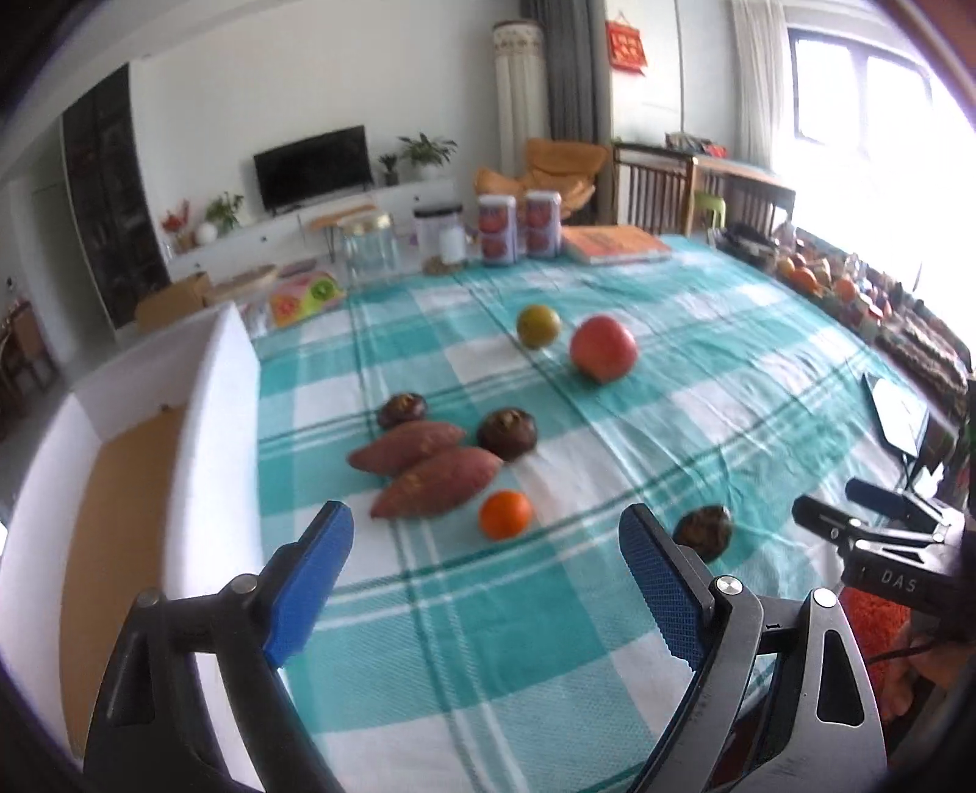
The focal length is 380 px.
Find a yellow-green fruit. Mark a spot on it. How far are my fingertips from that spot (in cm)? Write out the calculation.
Where the fingertips would meet: pixel (482, 501), depth ≈ 13.1 cm
Yellow-green fruit: pixel (538, 325), depth ≈ 39.9 cm
Ahead = object depth − fingertip depth = 39.9 − 13.1 = 26.8 cm
Right of the fingertips ≈ 6.0 cm
Down from the fingertips ≈ -11.9 cm
Distance = √(ahead² + right² + down²) = √(26.8² + 6.0² + (-11.9)²) = 29.9 cm
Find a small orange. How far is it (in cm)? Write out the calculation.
Position in the image: (504, 514)
Edge pixels: (484, 535), (525, 495)
Span in pixels = √((525 − 484)² + (535 − 495)²) = 57 px
Actual span ≈ 3.8 cm
Distance = focal length × actual span ÷ span in pixels = 380 × 3.8 ÷ 57 = 25.3 cm
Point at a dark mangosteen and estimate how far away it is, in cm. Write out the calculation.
Position in the image: (401, 409)
Edge pixels: (377, 416), (424, 401)
Span in pixels = √((424 − 377)² + (416 − 401)²) = 49 px
Actual span ≈ 4.5 cm
Distance = focal length × actual span ÷ span in pixels = 380 × 4.5 ÷ 49 = 34.9 cm
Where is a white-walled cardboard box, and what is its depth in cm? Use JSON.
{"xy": [213, 391], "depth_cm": 24.6}
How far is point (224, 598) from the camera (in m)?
0.060
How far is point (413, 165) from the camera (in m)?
2.392
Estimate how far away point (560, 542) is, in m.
0.240
